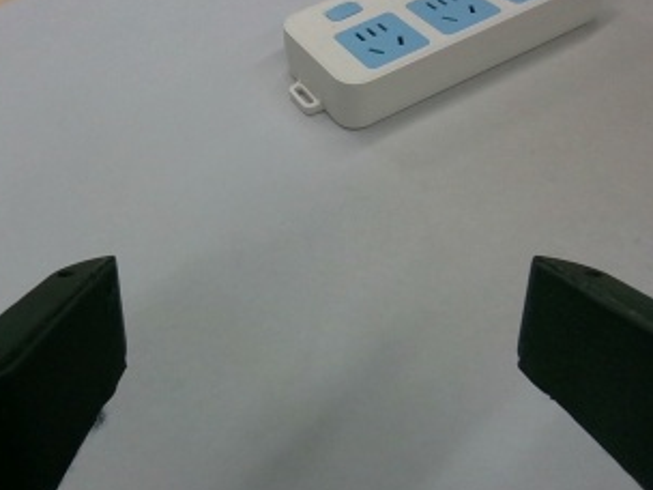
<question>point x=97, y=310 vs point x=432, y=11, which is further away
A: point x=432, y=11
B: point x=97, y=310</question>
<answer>A</answer>
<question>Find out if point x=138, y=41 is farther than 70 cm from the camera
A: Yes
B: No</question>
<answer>B</answer>
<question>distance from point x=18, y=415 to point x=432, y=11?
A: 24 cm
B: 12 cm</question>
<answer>A</answer>
